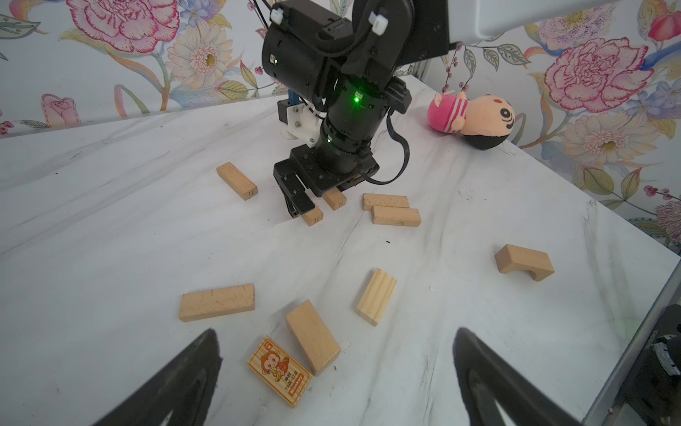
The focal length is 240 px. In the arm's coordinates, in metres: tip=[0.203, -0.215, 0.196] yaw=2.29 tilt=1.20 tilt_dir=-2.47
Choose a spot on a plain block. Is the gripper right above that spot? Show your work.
Plain block: pixel (209, 304)
Going straight down, the gripper lands at: (311, 400)
Error right in the image ~ -0.116 m
Error up in the image ~ 0.078 m
Image right, in the arm's axes = (cos(yaw), sin(yaw)) = (cos(2.29), sin(2.29)) = (-0.659, 0.752)
Image up, in the arm's axes = (-sin(yaw), cos(yaw)) = (-0.752, -0.659)
Move = error right * image right + error up * image up = -0.116 * (-0.659, 0.752) + 0.078 * (-0.752, -0.659) = (0.018, -0.139) m
Target = tip + move = (0.203, -0.215) + (0.018, -0.139) = (0.221, -0.354) m
Length of the move = sqrt(0.018**2 + (-0.139)**2) = 0.140 m
Lined up (within 0.02 m)? 0.140 >= 0.02, so no
